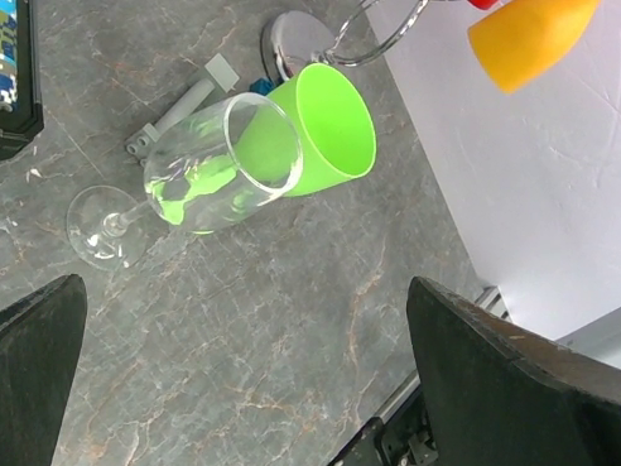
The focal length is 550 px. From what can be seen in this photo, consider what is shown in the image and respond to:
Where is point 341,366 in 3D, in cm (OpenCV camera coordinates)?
(2.9, 13.6, 56.4)

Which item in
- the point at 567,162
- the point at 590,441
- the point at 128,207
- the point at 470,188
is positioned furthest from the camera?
the point at 470,188

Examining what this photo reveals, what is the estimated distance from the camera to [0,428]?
0.304 feet

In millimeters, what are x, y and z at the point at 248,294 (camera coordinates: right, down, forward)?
(-58, 56, 495)

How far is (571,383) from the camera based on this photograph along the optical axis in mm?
82

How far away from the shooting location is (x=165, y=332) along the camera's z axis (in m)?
0.42

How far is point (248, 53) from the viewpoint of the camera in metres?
0.59

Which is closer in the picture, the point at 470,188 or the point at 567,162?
the point at 567,162

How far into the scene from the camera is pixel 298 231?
0.57 metres

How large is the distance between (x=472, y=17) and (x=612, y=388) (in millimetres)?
794

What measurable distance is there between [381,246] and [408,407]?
187 millimetres

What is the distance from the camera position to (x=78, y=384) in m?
0.36

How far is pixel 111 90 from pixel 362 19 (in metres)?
0.48

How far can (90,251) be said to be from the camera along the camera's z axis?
39.1cm

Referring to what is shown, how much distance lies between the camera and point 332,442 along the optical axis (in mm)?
527

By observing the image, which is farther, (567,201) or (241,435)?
(567,201)

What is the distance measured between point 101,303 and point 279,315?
0.18m

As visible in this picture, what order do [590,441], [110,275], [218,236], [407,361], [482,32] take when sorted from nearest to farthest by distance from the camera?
[590,441] → [110,275] → [218,236] → [482,32] → [407,361]

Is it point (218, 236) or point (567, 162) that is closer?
point (218, 236)

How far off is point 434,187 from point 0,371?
77.7 cm

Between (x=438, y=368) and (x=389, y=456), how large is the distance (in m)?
0.49

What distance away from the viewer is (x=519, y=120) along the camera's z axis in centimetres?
78.8

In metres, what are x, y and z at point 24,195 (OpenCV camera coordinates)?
(-0.201, -0.027, 0.364)
